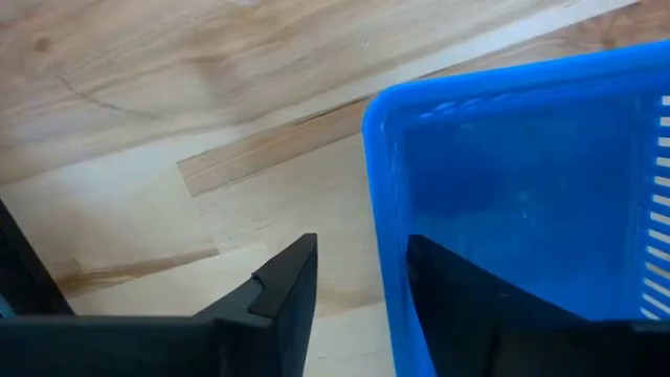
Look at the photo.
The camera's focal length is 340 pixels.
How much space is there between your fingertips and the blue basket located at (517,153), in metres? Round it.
Close to 0.08 m.
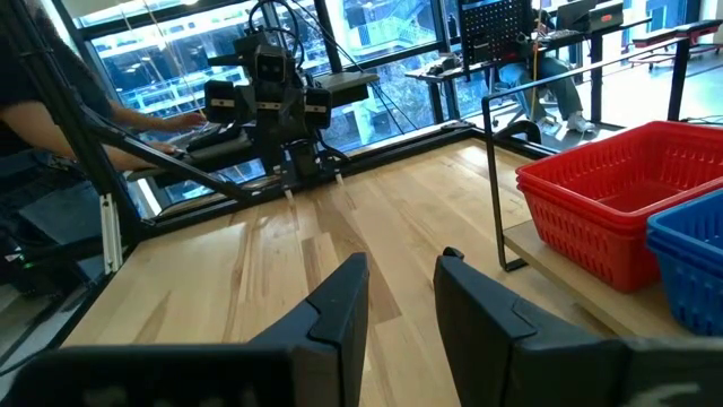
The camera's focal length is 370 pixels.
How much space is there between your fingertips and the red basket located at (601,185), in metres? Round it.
Close to 0.31 m.
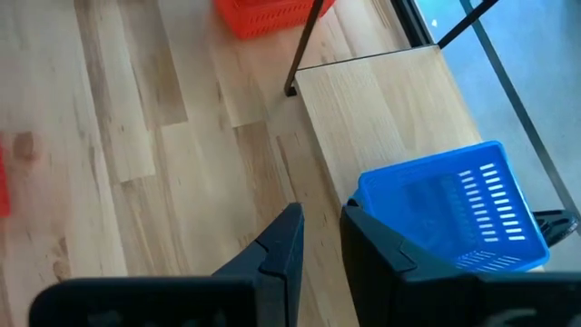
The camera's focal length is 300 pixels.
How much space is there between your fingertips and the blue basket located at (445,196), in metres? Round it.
Close to 0.27 m.
